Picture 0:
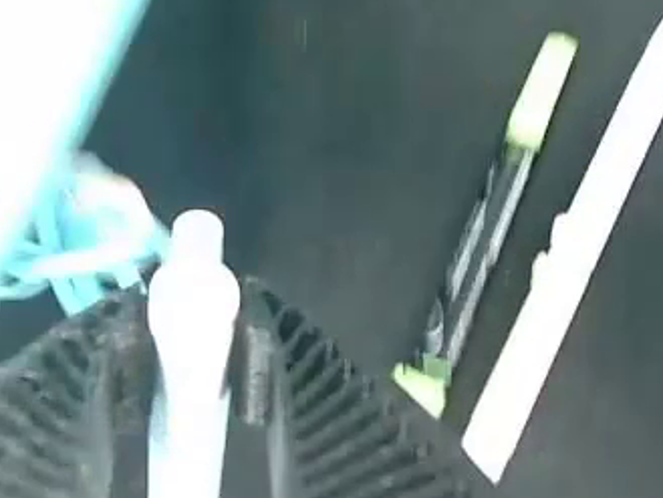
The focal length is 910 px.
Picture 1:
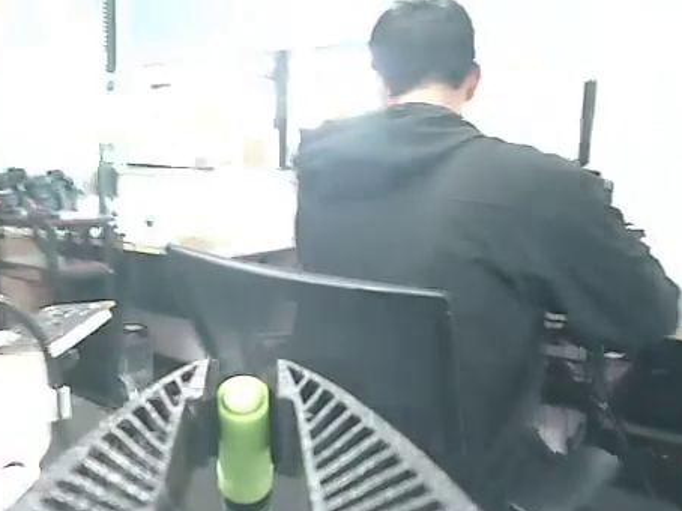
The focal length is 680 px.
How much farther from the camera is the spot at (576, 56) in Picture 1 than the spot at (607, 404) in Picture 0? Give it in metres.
1.692 m

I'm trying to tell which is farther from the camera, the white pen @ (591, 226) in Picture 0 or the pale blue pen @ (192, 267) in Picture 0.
the white pen

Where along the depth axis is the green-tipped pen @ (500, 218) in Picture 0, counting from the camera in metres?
0.275 m

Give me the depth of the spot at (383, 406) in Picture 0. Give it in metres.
0.109 m

